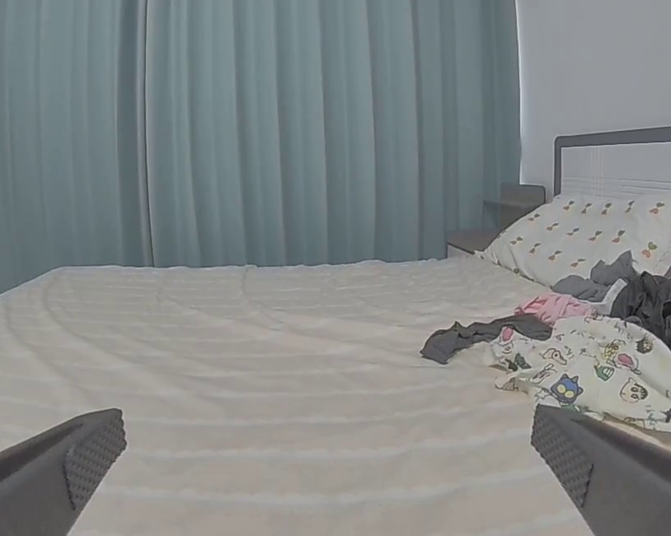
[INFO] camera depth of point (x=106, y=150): 1.61 m.
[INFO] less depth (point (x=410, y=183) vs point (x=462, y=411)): Point (x=462, y=411).
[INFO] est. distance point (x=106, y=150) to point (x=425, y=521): 1.76 m.
